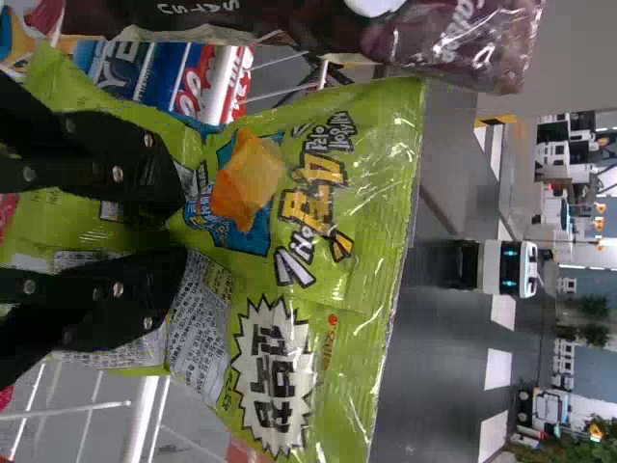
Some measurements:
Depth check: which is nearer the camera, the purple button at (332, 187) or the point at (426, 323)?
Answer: This photo doesn't show any purple button.
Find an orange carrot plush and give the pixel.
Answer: I can't find the orange carrot plush in this picture.
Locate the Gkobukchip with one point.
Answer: (318, 240)
